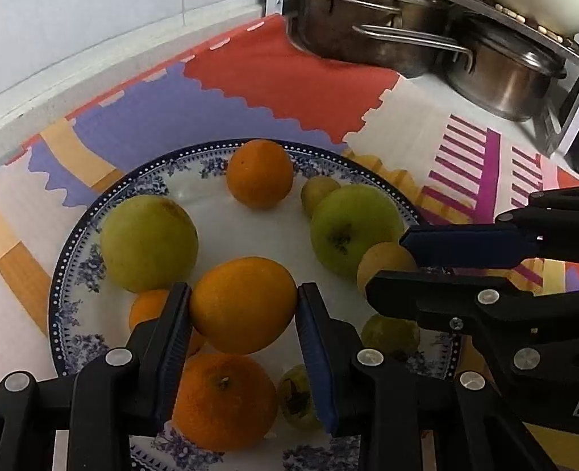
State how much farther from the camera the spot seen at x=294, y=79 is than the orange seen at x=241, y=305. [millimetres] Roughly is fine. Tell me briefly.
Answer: by 229mm
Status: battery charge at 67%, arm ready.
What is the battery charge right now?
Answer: The battery charge is at 67%.
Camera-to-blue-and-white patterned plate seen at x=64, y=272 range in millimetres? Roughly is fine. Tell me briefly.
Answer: 156mm.
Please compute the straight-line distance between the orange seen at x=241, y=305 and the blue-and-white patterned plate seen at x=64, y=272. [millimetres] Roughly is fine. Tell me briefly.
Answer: That's roughly 117mm.
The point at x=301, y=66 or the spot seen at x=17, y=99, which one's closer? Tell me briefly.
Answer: That would be the spot seen at x=17, y=99.
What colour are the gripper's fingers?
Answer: Black
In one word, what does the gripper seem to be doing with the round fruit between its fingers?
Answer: Grasping
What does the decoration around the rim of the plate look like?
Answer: The rim has a dark blue band with a fine, lacy white pattern.
